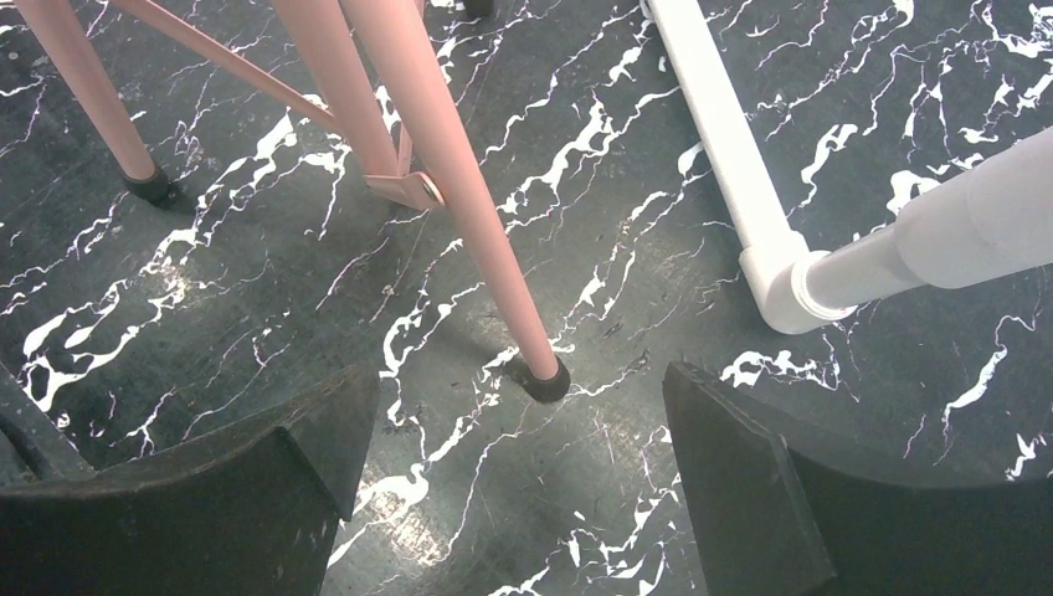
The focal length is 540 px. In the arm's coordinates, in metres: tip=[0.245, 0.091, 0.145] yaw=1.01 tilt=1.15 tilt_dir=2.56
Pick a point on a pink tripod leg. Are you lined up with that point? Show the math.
Pink tripod leg: at (82, 80)
Going straight down, the gripper lands at: (510, 410)
Gap right in the image ≈ -0.164 m
Gap up in the image ≈ 0.115 m
Image right, in the arm's axes = (cos(yaw), sin(yaw)) = (cos(1.01), sin(1.01)) = (0.532, 0.847)
Image up, in the arm's axes = (-sin(yaw), cos(yaw)) = (-0.847, 0.532)
Move = gap right · image right + gap up · image up = -0.164 · (0.532, 0.847) + 0.115 · (-0.847, 0.532) = (-0.185, -0.078) m
Target = tip + move = (0.245, 0.091) + (-0.185, -0.078) = (0.060, 0.013) m
Distance to move = √((-0.185)² + (-0.078)²) = 0.201 m
Lined up (within 0.02 m)? 0.201 ≥ 0.02, so no
